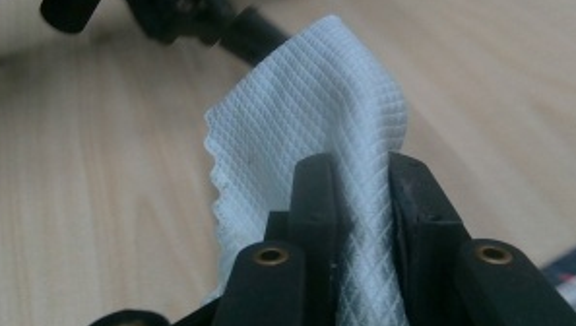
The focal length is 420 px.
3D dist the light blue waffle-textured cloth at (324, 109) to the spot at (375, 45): 12.2 cm.
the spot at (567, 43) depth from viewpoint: 20.3 cm.
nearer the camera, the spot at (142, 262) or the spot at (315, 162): The spot at (315, 162).
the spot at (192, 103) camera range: 21.9 cm.
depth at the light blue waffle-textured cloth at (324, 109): 11.9 cm.
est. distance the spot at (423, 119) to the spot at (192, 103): 11.5 cm.
